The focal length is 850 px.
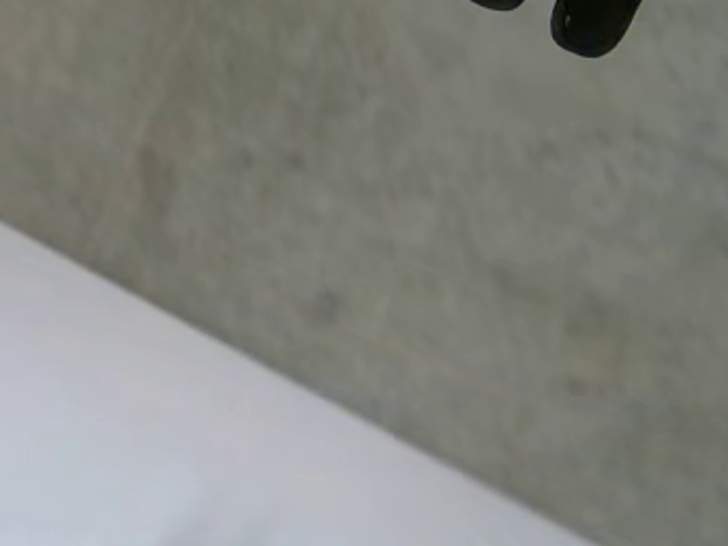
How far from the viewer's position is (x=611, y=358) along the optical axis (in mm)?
677

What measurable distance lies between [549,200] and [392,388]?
19.5cm

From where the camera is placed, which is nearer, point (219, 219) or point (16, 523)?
point (16, 523)

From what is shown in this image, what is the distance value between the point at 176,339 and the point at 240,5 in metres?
0.277

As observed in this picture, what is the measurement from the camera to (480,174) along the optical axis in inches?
26.15

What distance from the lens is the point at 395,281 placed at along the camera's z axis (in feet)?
2.264

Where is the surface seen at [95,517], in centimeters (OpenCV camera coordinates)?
(-13.9, 12.7, 43.2)

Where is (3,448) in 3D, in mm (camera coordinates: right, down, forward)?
(-195, 96, 442)

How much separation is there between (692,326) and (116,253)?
464mm

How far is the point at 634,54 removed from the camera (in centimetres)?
63.2

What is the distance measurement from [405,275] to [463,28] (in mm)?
196

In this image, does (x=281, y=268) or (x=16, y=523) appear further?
(x=281, y=268)

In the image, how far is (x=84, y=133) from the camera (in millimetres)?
706

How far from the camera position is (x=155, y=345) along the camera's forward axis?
2.129 feet

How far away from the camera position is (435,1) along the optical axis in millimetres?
645

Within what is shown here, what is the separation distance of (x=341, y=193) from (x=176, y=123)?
0.499 feet

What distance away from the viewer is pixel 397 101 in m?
0.663

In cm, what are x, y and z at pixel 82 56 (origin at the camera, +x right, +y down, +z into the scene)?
(-24.2, -18.6, 69.3)

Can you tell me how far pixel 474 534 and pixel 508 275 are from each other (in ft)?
0.635

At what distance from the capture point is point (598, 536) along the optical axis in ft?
2.311
